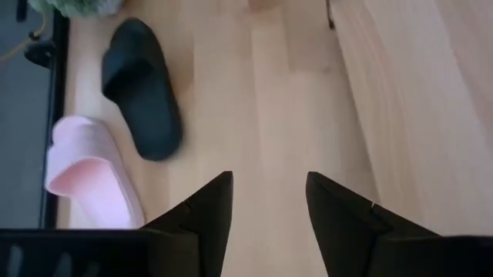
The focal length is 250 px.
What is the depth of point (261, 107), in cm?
32.3
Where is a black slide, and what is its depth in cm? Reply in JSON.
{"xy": [137, 88], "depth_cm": 36.9}
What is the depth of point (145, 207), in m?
0.368
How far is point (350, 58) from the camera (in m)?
0.245
